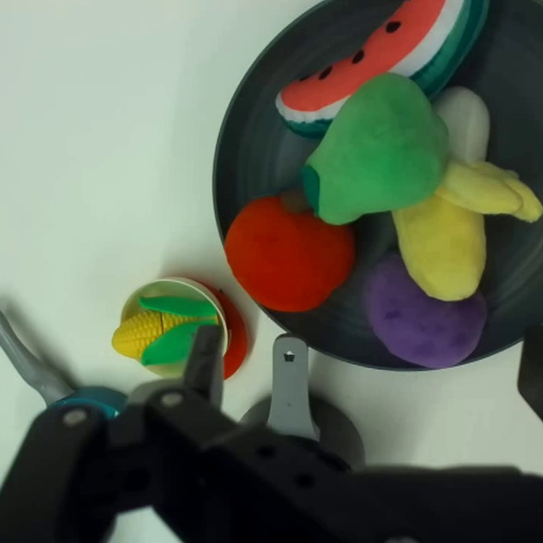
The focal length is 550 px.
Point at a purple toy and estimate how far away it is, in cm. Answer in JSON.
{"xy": [426, 316], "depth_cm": 33.8}
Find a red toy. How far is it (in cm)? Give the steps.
Pixel: (290, 256)
Endpoints: (227, 233), (342, 282)
Size in the image = sqrt((342 - 227)^2 + (282 - 233)^2) = 125 px
Physical size: about 7.9 cm
Depth = focal length * physical size / size in the image = 550 * 7.9 / 125 = 34.8 cm
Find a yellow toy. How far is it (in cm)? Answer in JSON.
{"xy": [445, 249], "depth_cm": 30.2}
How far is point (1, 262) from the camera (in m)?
0.461
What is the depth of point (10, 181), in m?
0.432
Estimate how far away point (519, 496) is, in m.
0.090
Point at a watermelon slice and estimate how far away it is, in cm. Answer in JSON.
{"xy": [372, 57], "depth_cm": 29.7}
